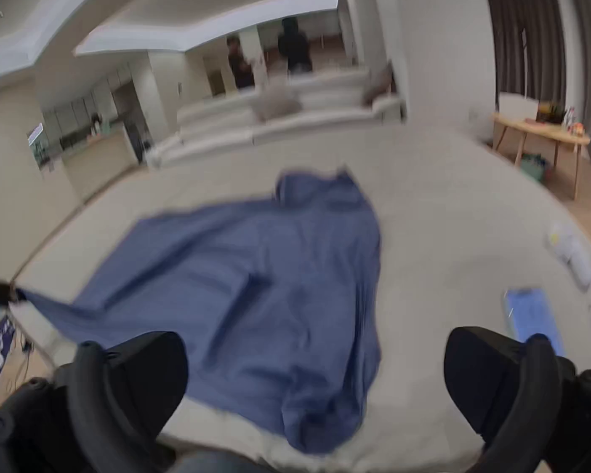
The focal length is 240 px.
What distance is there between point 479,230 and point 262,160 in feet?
2.353

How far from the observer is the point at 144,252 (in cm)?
47.8

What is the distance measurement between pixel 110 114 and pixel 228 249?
6.547 m

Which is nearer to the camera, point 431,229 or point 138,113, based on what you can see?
point 431,229

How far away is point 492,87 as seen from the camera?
1227 millimetres

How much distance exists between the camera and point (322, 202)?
484 mm

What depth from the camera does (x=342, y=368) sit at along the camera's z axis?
229mm

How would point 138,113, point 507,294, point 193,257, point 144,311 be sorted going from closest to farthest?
point 507,294, point 144,311, point 193,257, point 138,113

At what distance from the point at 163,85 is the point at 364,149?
5554 millimetres

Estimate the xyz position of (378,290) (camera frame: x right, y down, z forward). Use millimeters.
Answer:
(108, 73, 300)

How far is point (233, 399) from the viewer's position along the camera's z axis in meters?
0.220

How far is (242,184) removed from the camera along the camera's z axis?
2.236ft

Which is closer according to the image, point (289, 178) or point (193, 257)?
point (193, 257)

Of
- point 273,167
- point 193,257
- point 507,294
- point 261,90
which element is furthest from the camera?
point 261,90

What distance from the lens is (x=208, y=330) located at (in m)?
0.293

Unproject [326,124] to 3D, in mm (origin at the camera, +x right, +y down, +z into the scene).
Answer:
(251, -936, 1841)

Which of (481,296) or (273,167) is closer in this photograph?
(481,296)

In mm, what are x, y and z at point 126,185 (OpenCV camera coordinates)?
(-980, -274, 1147)

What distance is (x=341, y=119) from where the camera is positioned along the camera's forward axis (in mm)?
1792

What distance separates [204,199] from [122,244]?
269 mm

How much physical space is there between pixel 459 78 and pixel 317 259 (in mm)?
1956

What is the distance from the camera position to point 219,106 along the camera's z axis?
2.418 meters

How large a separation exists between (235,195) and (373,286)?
0.453 m
